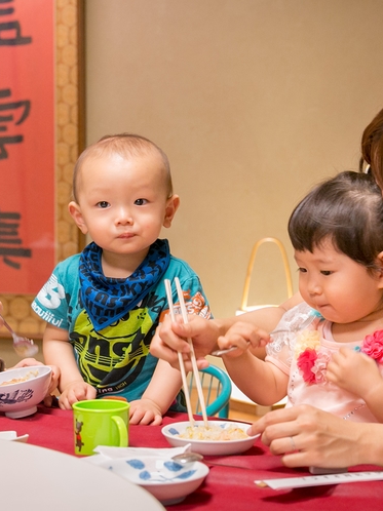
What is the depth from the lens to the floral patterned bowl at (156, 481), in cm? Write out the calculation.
Edges: (86, 457), (207, 475)
Physical size parallel to the image plane ≈ 16.0 cm
Size in the image = √((207 - 86)² + (475 - 457)²) = 122 px
Focal length ≈ 750 px
Depth = focal length × physical size / size in the image = 750 × 16.0 / 122 = 98.4 cm
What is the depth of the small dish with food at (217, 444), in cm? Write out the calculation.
Edges: (163, 435), (259, 435)
Physical size parallel to the image plane ≈ 15.4 cm
Size in the image = 259 - 163 = 96 px
Depth = focal length × physical size / size in the image = 750 × 15.4 / 96 = 120.3 cm
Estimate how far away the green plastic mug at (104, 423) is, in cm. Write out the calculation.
Edges: (73, 426), (128, 426)
Physical size parallel to the image plane ≈ 8.5 cm
Size in the image = 128 - 73 = 55 px
Depth = focal length × physical size / size in the image = 750 × 8.5 / 55 = 115.9 cm
